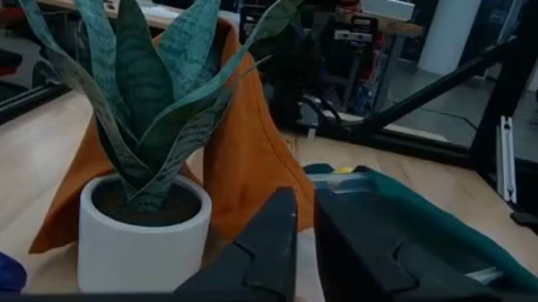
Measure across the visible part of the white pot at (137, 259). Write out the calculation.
Physical span ≈ 8.9 cm
Edge pixels: (79, 234), (205, 234)
Span in the image = 205 - 79 = 126 px
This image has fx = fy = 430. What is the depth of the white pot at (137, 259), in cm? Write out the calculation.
Depth = focal length × physical span / span in the image = 430 × 8.9 / 126 = 30.4 cm
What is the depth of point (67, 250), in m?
0.357
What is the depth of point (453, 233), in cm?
35.5
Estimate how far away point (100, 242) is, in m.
0.291
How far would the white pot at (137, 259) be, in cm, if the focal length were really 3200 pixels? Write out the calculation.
Depth = focal length × physical span / span in the image = 3200 × 8.9 / 126 = 226.0 cm
